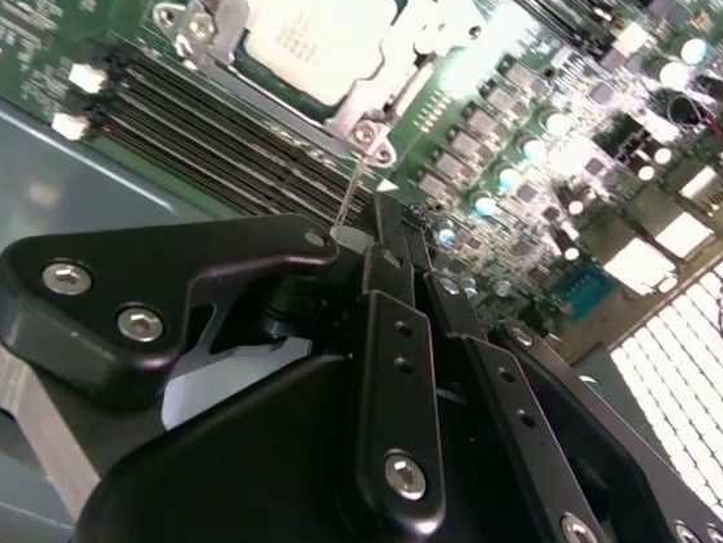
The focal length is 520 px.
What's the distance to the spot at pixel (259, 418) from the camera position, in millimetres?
71 mm
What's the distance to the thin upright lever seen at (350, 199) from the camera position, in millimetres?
214 mm
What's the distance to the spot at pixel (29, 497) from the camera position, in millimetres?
107 mm
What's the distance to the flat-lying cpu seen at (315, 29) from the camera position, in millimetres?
173 mm
